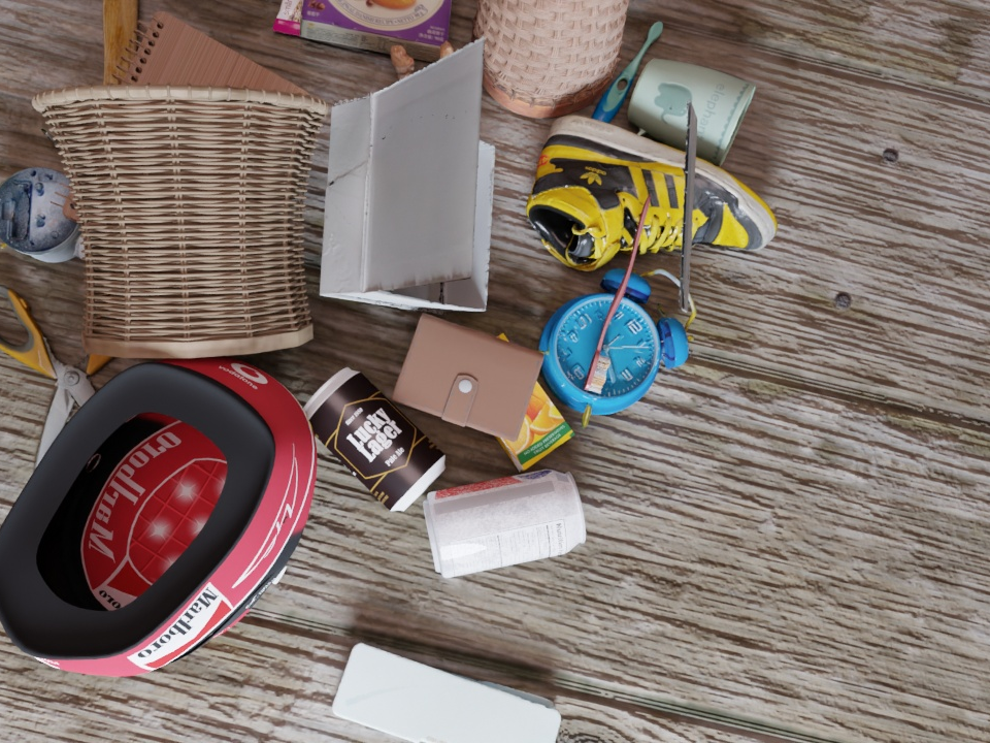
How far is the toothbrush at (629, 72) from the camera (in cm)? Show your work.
Edge pixels: (662, 23), (598, 120)
Actual size across the view ≈ 11.8 cm
Size in pixels = √((662 - 598)² + (120 - 23)²) = 116 px
Focal length ≈ 950 px
Distance from the camera = focal length · actual size / size in pixels = 950 · 11.8 / 116 = 96.6 cm
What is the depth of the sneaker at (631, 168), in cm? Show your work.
Edge pixels: (537, 165), (775, 235)
Actual size across the view ≈ 23.6 cm
Size in pixels = √((775 - 537)² + (235 - 165)²) = 248 px
Distance from the camera = focal length · actual size / size in pixels = 950 · 23.6 / 248 = 90.4 cm
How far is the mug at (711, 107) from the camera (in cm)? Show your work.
Edge pixels: (635, 83), (739, 126)
Actual size across the view ≈ 11.0 cm
Size in pixels = √((739 - 635)² + (126 - 83)²) = 113 px
Distance from the camera = focal length · actual size / size in pixels = 950 · 11.0 / 113 = 92.5 cm
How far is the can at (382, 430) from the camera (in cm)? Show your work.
Edge pixels: (321, 386), (426, 490)
Actual size across the view ≈ 13.5 cm
Size in pixels = √((426 - 321)² + (490 - 386)²) = 148 px
Distance from the camera = focal length · actual size / size in pixels = 950 · 13.5 / 148 = 86.7 cm
